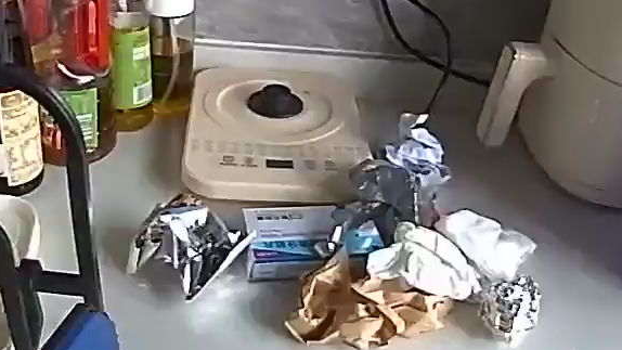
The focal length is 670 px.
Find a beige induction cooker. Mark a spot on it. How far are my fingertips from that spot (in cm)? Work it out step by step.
Where the fingertips would meet: pixel (375, 297), depth ~ 13.1 cm
Beige induction cooker: pixel (268, 139), depth ~ 61.0 cm
Ahead = object depth - fingertip depth = 61.0 - 13.1 = 47.9 cm
Right of the fingertips ~ -10.0 cm
Down from the fingertips ~ -2.0 cm
Distance = sqrt(ahead**2 + right**2 + down**2) = sqrt(47.9**2 + (-10.0)**2 + (-2.0)**2) = 49.0 cm
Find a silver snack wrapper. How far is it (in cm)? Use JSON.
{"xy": [183, 232], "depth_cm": 45.6}
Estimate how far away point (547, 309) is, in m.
0.503
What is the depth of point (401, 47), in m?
0.769
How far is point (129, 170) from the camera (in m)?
0.574
